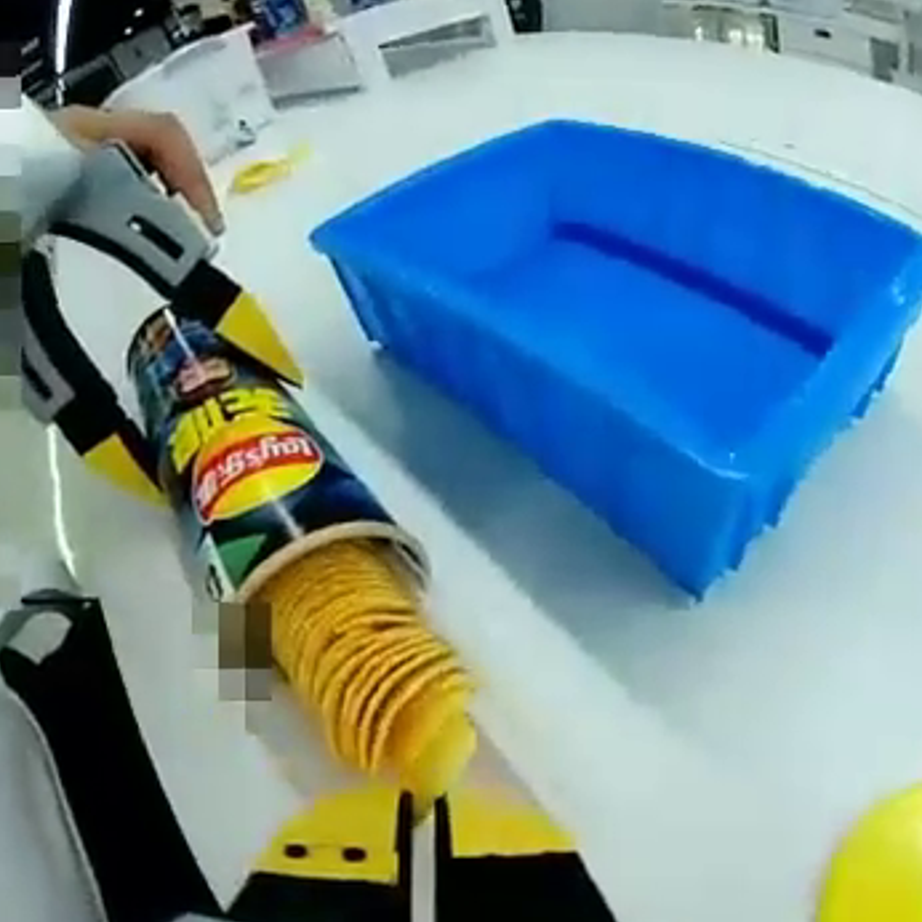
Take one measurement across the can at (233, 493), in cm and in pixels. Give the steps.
Real span: about 5.6 cm
Endpoints: (181, 538), (313, 426)
Apparent span = sqrt((313 - 181)^2 + (538 - 426)^2) = 173 px
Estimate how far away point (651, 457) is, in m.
0.14
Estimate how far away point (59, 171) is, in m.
0.14
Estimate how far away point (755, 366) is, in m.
0.21
